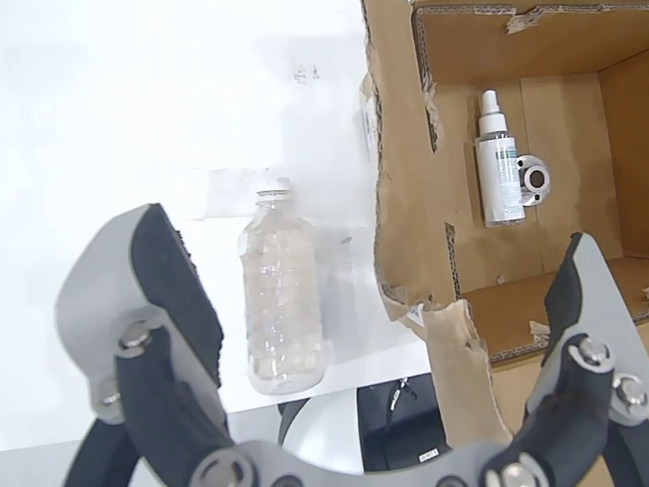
The plastic bottle at (x=283, y=321) — how wide is it in reality?

That'd be about 6.3 centimeters.

How far off is the plastic bottle at (x=283, y=321) from whoever took this picture?

It's roughly 34.2 centimeters from the lens.

I'd like the real length of the plastic bottle at (x=283, y=321), please.

18.2 centimeters, roughly.

